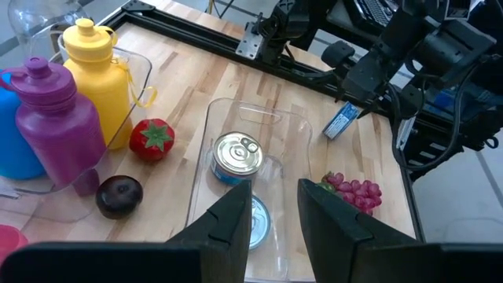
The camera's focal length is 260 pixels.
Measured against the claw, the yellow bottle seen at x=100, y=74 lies left.
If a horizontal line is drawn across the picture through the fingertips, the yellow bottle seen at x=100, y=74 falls above it.
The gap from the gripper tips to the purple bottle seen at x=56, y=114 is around 25.6 cm.
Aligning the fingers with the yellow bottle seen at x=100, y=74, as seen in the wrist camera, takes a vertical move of 3.0 cm up.
